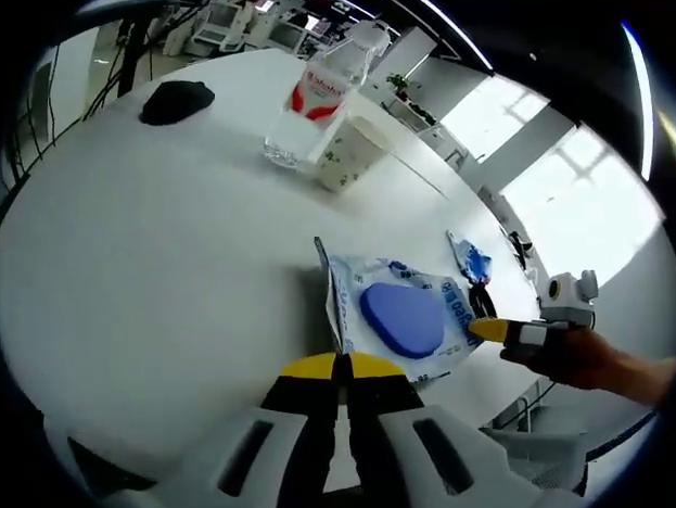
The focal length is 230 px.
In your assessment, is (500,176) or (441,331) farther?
(500,176)

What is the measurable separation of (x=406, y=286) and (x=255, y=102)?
1.118 ft

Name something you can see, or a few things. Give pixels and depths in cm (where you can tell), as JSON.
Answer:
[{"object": "blue tissue pack", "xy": [470, 258], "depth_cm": 40.7}, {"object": "clear plastic pouch", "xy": [394, 310]}, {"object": "paper cup", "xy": [353, 154], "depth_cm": 21.8}, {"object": "water bottle", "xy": [321, 97]}, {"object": "white table", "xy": [152, 277], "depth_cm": 10.7}]

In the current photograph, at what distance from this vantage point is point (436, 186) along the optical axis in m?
0.608

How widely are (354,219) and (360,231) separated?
0.016 meters

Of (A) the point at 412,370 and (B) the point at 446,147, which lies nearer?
(A) the point at 412,370

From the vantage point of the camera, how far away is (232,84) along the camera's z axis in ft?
0.930

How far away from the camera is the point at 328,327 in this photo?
0.166 metres

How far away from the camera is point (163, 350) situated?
0.092 metres

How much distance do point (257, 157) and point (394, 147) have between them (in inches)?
18.23

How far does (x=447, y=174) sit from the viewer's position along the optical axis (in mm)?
893

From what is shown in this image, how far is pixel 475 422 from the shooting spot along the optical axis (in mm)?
194

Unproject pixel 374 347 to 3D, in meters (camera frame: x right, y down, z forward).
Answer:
(0.027, 0.071, 0.161)

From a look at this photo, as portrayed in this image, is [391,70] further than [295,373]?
Yes

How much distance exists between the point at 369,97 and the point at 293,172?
10.851 ft

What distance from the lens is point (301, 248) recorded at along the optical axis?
7.57 inches

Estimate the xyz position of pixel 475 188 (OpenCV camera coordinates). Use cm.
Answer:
(112.4, -53.7, 157.4)

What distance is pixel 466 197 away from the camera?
2.916ft
